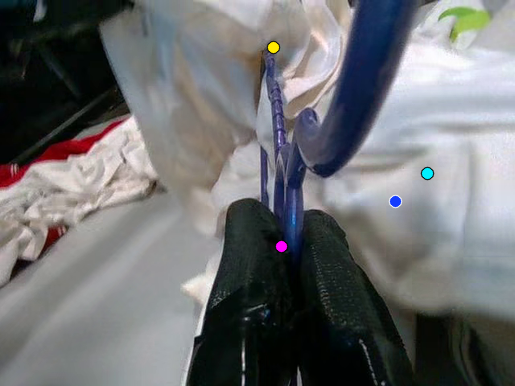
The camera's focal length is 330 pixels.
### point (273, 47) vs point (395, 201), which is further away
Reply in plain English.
Point (273, 47) lies farther out.

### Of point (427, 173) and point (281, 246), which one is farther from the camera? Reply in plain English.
Point (427, 173) is the more distant one.

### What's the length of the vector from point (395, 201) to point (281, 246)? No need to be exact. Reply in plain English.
Estimated: 0.04 m.

